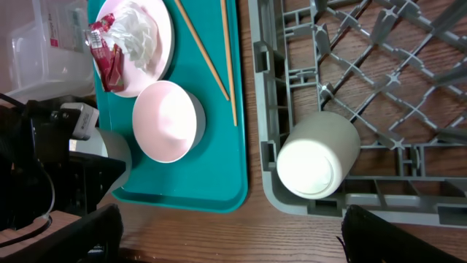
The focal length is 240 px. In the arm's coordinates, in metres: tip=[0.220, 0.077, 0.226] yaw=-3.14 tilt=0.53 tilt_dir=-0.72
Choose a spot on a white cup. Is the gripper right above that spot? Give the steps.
White cup: pixel (317, 164)
Where the gripper would land: (289, 160)
Error right in the image ~ 0.024 m
Error up in the image ~ -0.001 m
Image right, in the arm's axes = (cos(yaw), sin(yaw)) = (cos(-3.14), sin(-3.14)) = (-1.000, -0.002)
Image up, in the arm's axes = (-sin(yaw), cos(yaw)) = (0.002, -1.000)
Move = error right * image right + error up * image up = 0.024 * (-1.000, -0.002) + (-0.001) * (0.002, -1.000) = (-0.024, 0.001) m
Goal = tip + move = (0.220, 0.077) + (-0.024, 0.001) = (0.196, 0.078) m
Length of the move = sqrt((-0.024)**2 + 0.001**2) = 0.024 m
Lined up (within 0.02 m)? 0.024 >= 0.02, so no
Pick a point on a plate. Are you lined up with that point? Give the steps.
Plate: pixel (149, 69)
Where the gripper would land: (289, 160)
Error right in the image ~ -0.255 m
Error up in the image ~ 0.109 m
Image right, in the arm's axes = (cos(yaw), sin(yaw)) = (cos(-3.14), sin(-3.14)) = (-1.000, -0.002)
Image up, in the arm's axes = (-sin(yaw), cos(yaw)) = (0.002, -1.000)
Move = error right * image right + error up * image up = -0.255 * (-1.000, -0.002) + 0.109 * (0.002, -1.000) = (0.255, -0.108) m
Goal = tip + move = (0.220, 0.077) + (0.255, -0.108) = (0.475, -0.031) m
Length of the move = sqrt(0.255**2 + (-0.108)**2) = 0.277 m
Lined up (within 0.02 m)? 0.277 >= 0.02, so no
